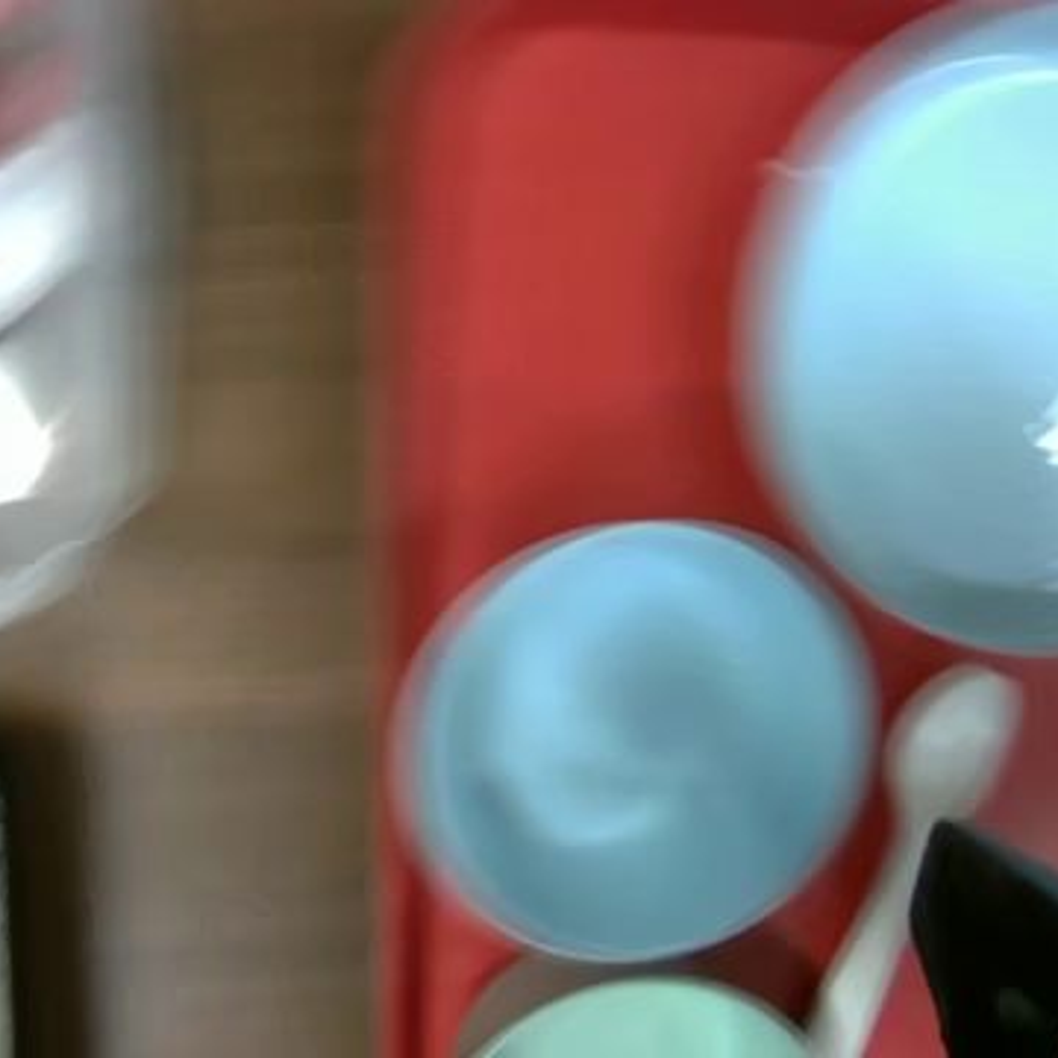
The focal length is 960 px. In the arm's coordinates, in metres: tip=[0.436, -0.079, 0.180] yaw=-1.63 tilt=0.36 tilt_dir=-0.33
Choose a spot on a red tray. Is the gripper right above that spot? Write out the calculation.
Red tray: pixel (598, 116)
Spot straight below the gripper: (393, 575)
Error right in the picture ≈ 0.056 m
Error up in the picture ≈ 0.131 m
Picture right, in the arm's axes = (cos(yaw), sin(yaw)) = (cos(-1.63), sin(-1.63)) = (-0.059, -0.998)
Picture up, in the arm's axes = (-sin(yaw), cos(yaw)) = (0.998, -0.059)
Move = error right · picture right + error up · picture up = 0.056 · (-0.059, -0.998) + 0.131 · (0.998, -0.059) = (0.127, -0.064) m
Target = tip + move = (0.436, -0.079) + (0.127, -0.064) = (0.563, -0.143) m
Distance to move = √(0.127² + (-0.064)²) = 0.142 m
Lined up (within 0.02 m)? 0.142 ≥ 0.02, so no
